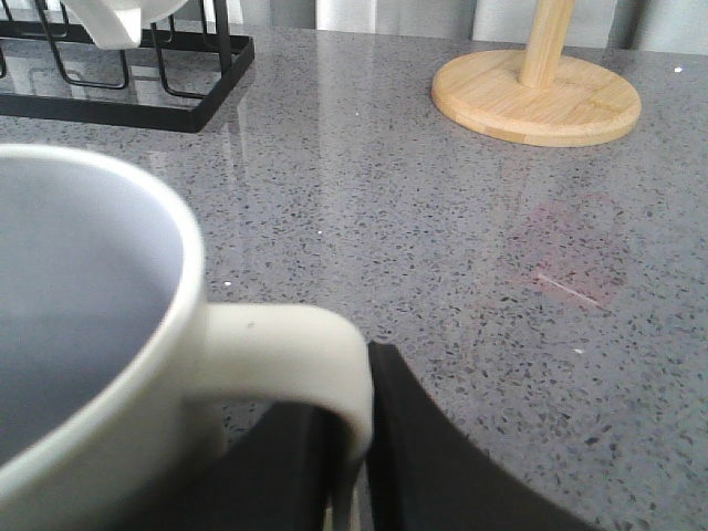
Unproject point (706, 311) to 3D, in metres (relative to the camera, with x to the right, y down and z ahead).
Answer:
(0.139, 0.023, 0.215)

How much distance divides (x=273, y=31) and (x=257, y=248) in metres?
0.30

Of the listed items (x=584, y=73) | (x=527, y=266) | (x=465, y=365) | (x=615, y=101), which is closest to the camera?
(x=465, y=365)

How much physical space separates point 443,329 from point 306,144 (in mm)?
154

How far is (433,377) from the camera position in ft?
0.61

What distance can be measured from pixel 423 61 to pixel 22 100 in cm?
27.3

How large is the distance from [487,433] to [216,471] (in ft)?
0.40

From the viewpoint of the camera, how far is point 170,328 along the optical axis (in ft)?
0.24

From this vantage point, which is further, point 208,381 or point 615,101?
point 615,101

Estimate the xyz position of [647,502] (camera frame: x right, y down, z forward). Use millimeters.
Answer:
(83, 70, 154)

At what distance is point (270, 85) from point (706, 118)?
0.29 metres

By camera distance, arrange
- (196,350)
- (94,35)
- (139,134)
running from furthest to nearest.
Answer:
(139,134) > (94,35) > (196,350)

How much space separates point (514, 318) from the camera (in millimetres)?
209

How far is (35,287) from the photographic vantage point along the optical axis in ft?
0.38

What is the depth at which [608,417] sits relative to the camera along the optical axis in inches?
6.91

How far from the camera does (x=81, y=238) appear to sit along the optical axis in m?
0.11

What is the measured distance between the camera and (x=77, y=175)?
4.10 inches

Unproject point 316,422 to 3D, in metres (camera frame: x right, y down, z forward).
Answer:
(-0.005, 0.026, 0.084)

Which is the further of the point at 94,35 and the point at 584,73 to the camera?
the point at 584,73

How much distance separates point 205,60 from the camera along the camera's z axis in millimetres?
395

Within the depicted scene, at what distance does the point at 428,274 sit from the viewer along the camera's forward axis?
22.8 centimetres

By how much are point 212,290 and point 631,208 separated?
20.3 centimetres

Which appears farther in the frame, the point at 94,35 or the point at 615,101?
the point at 615,101
